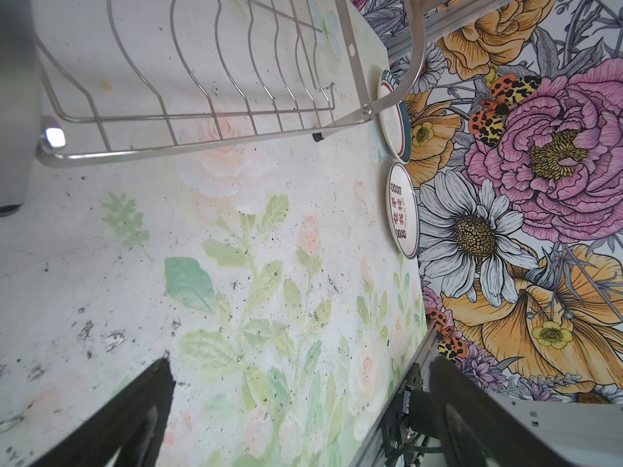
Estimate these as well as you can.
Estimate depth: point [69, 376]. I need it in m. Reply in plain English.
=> 0.139 meters.
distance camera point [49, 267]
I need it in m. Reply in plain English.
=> I'd say 0.136 meters.
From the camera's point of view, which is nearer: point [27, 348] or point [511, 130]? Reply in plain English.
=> point [27, 348]
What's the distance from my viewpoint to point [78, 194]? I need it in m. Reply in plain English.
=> Somewhere near 0.148 meters.
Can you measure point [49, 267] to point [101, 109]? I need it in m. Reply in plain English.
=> I get 0.095 meters.
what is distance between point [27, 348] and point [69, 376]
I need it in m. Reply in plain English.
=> Approximately 0.024 meters.
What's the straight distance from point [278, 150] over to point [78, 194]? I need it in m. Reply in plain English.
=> Straight line: 0.189 meters.
